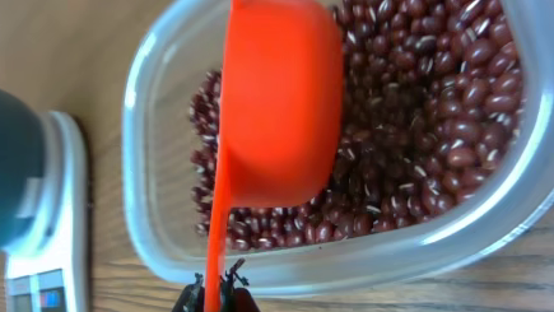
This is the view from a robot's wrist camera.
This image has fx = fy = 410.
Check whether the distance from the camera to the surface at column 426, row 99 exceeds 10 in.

no

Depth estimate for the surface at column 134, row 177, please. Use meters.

It's 0.176 m away.

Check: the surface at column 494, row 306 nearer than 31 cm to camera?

yes

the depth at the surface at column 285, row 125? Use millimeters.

Its depth is about 100 mm.

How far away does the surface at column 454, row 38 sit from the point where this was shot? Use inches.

The surface at column 454, row 38 sits about 5.3 in away.

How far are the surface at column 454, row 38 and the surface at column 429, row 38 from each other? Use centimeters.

0.8 cm

